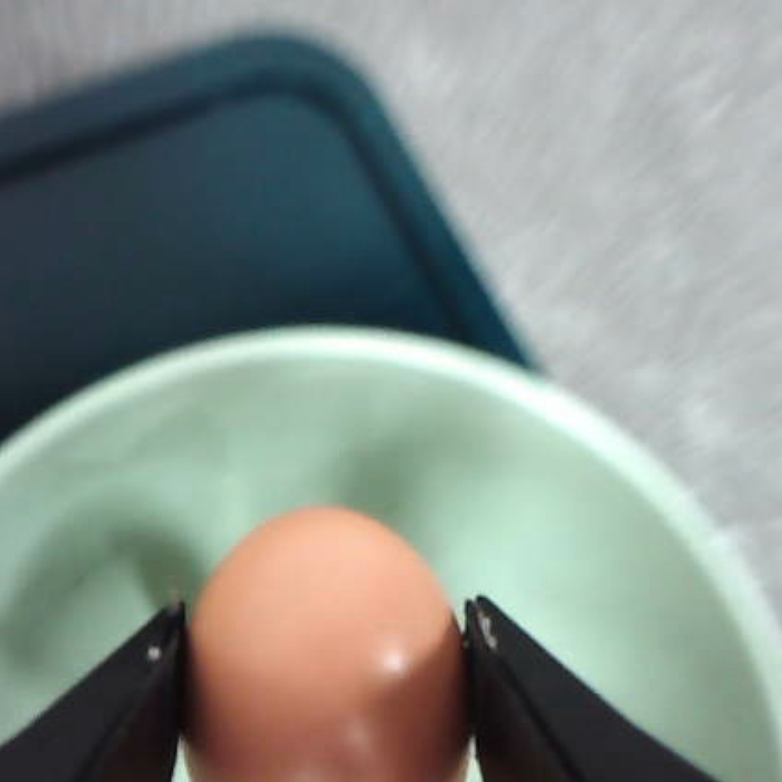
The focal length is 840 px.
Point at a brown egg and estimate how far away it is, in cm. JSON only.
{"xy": [329, 727], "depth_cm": 9.8}
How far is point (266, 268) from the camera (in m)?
0.19
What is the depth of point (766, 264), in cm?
22.1
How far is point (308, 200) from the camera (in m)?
0.19
